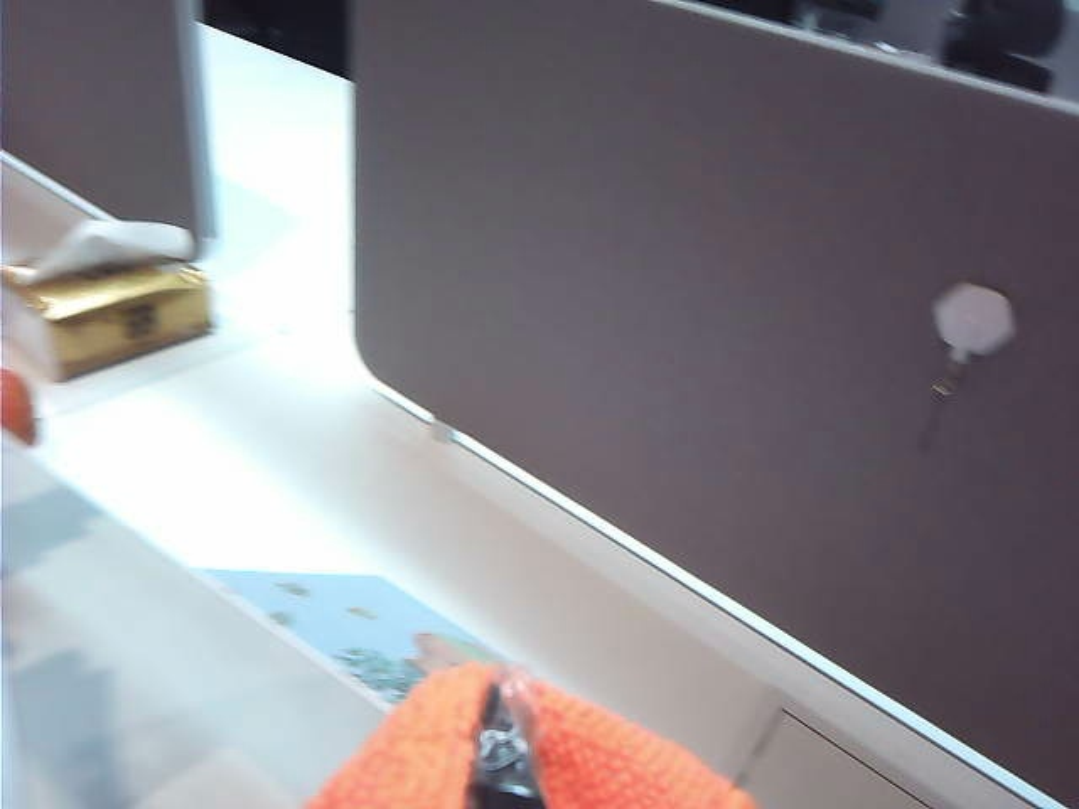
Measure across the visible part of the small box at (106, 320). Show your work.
Real size ~ 7.6 cm
Endpoints: (105, 270), (107, 365)
Size in the image = sqrt((107 - 105)**2 + (365 - 270)**2) = 95 px
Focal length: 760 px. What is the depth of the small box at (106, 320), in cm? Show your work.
Depth = focal length * real size / size in the image = 760 * 7.6 / 95 = 60.8 cm
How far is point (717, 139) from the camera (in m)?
0.383
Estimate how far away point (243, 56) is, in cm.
153.5
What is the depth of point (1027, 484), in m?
0.360
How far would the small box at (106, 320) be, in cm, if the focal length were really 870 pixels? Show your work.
Depth = focal length * real size / size in the image = 870 * 7.6 / 95 = 69.6 cm
